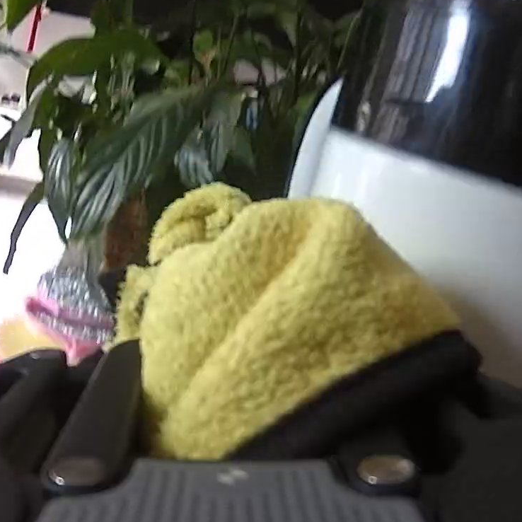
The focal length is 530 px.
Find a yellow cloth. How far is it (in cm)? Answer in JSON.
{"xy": [258, 305], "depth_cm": 7.8}
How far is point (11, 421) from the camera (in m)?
0.067
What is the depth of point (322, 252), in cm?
8.0
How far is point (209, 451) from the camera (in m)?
0.071
